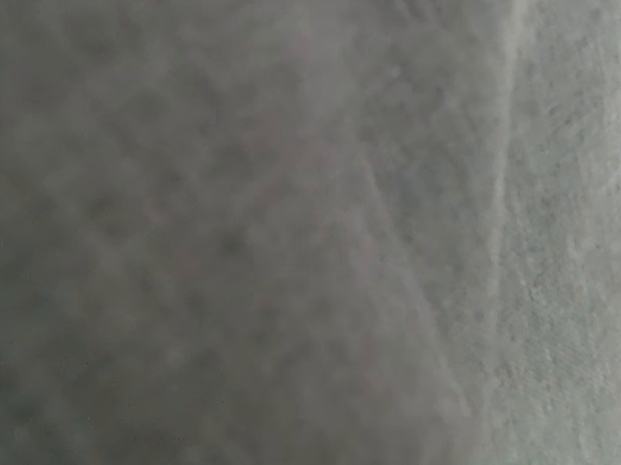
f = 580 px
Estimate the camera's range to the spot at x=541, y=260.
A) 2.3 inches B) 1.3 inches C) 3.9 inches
C)
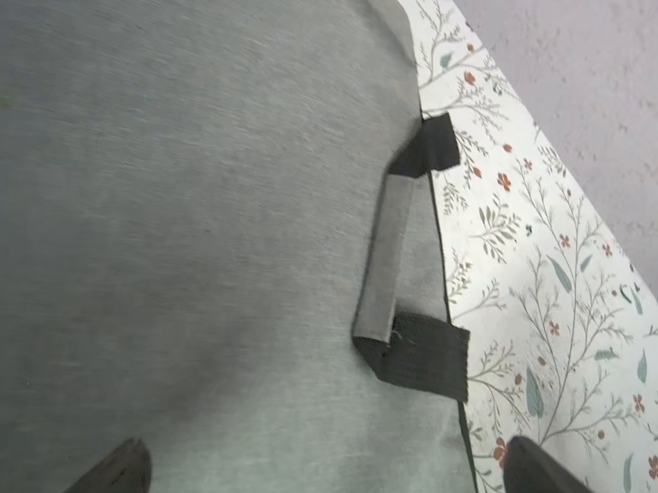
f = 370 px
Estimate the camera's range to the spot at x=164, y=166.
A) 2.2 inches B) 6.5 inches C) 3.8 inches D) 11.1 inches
B)
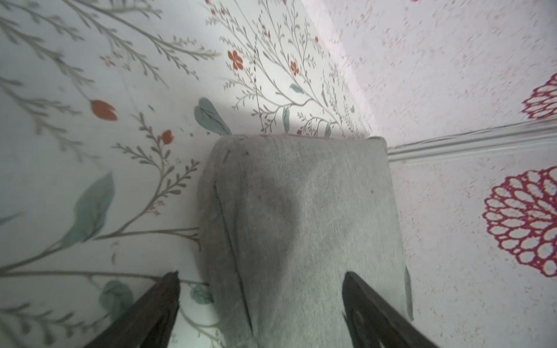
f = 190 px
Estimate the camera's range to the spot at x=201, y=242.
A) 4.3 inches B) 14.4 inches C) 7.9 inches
A)
